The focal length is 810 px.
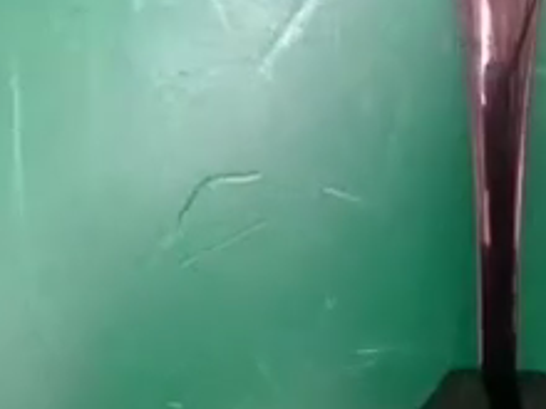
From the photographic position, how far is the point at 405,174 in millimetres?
96

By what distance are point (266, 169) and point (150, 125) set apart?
0.049 feet

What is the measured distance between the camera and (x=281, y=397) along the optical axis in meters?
0.101

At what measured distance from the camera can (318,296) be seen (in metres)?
0.099

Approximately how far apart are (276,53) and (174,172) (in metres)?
0.019

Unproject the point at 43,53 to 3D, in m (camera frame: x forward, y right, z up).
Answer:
(0.104, -0.026, 0.018)

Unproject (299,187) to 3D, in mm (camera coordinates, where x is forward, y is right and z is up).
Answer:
(99, 4, 2)

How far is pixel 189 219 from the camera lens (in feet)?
0.334

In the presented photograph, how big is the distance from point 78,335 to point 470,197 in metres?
0.052

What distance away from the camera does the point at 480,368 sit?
97 mm

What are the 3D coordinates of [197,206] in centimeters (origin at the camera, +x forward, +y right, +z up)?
(10.1, -0.9, 0.0)

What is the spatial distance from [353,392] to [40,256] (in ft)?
0.138

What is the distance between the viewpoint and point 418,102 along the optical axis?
9.5 centimetres

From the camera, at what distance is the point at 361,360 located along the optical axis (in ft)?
0.323

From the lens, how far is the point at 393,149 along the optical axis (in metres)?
0.096

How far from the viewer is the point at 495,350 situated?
96 millimetres

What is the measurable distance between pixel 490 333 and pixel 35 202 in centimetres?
5.8
